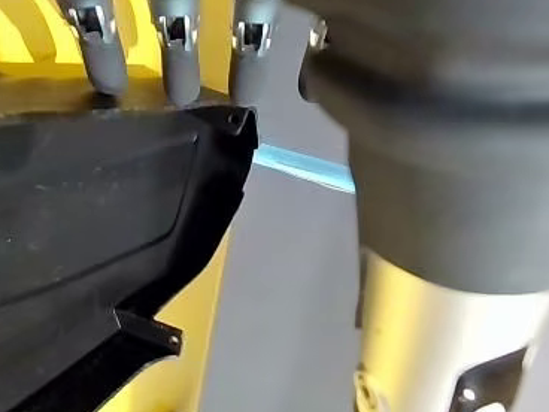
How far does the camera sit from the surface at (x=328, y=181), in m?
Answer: 0.664 meters from the camera.
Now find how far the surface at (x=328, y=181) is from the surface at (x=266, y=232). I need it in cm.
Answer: I'd say 13.1 centimeters.
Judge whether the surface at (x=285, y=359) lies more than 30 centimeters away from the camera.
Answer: yes
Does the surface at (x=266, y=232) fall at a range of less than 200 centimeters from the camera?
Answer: yes
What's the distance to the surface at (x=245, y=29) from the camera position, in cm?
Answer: About 14.6 centimeters.
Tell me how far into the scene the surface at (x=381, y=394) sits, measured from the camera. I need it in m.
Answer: Depth: 0.086 meters.
